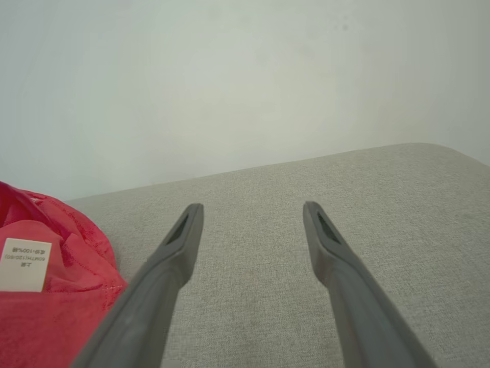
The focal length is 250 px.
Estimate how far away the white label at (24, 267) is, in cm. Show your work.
Actual size: about 2.9 cm
Edge pixels: (0, 262), (45, 272)
Size in pixels = sqrt((45 - 0)^2 + (272 - 262)^2) = 46 px
Depth = focal length * actual size / size in pixels = 250 * 2.9 / 46 = 15.8 cm
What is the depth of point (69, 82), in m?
0.54
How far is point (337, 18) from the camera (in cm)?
50.0
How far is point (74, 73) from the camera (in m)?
0.53
